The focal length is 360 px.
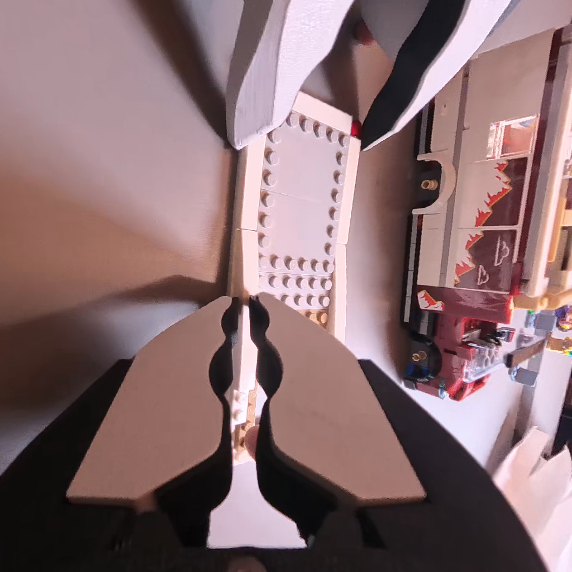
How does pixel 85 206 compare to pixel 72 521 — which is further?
pixel 85 206

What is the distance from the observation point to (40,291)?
0.340ft

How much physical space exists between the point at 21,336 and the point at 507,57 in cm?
23.0

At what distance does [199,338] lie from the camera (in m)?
0.100

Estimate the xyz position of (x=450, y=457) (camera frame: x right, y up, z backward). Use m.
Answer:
(0.031, -0.034, -0.072)

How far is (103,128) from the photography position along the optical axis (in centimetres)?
11.3

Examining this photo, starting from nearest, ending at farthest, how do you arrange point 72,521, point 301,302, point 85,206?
point 72,521 → point 85,206 → point 301,302

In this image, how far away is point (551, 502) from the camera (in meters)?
0.396

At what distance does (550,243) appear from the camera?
0.617 ft

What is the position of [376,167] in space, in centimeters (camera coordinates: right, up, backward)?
(4.5, 6.0, -20.5)

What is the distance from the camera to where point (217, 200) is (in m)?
0.143

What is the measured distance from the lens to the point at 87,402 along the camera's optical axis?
0.076 meters

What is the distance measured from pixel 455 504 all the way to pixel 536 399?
500 millimetres

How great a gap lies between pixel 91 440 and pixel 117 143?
9.2 centimetres

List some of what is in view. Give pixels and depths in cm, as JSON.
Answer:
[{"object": "panel", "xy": [301, 210], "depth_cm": 16.5}, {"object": "van", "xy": [494, 196], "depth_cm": 19.7}]

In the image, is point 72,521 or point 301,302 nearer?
point 72,521

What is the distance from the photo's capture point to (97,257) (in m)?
0.114

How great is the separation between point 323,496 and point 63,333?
0.094m
